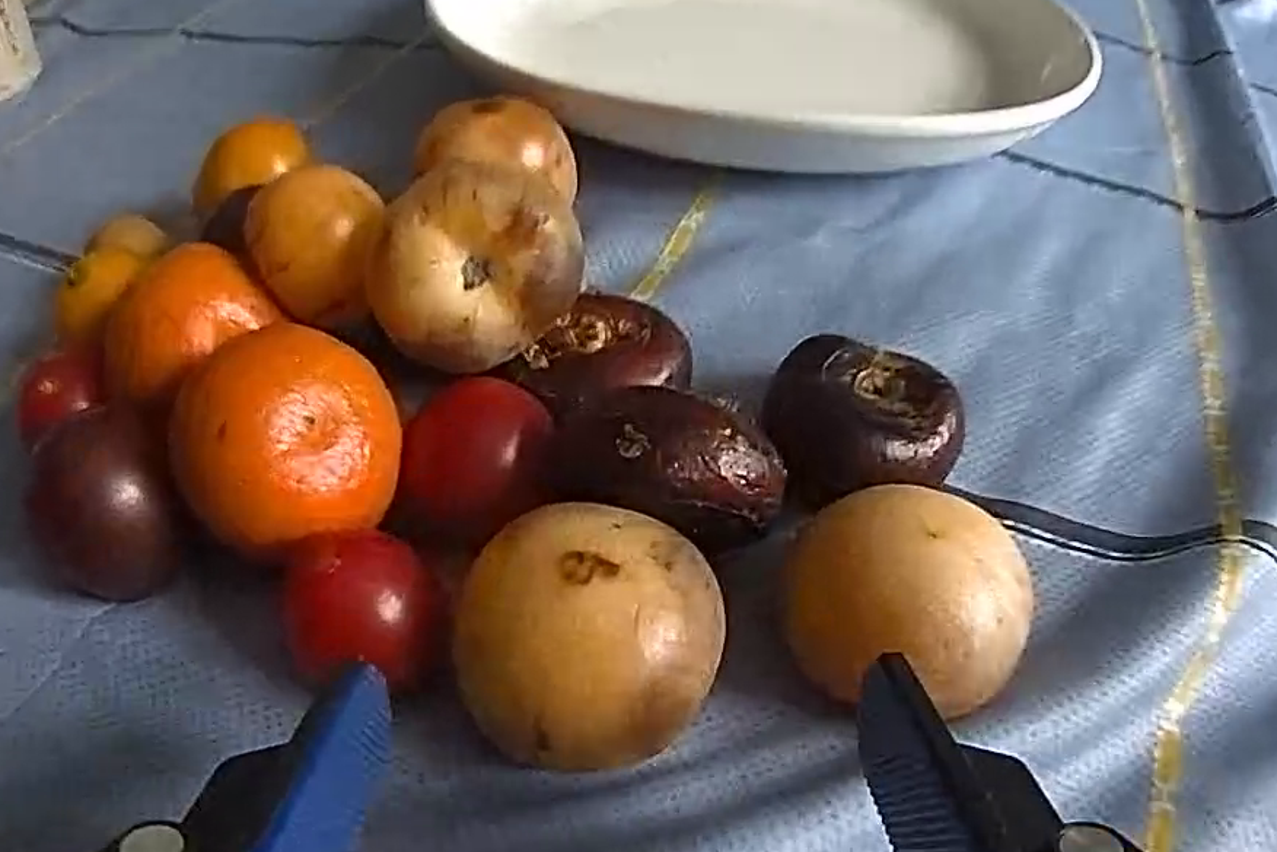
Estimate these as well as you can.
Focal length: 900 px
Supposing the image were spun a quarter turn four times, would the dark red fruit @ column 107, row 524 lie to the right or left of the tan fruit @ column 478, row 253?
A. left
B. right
A
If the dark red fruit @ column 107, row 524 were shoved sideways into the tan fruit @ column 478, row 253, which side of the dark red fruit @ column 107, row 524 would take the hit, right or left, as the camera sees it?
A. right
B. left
A
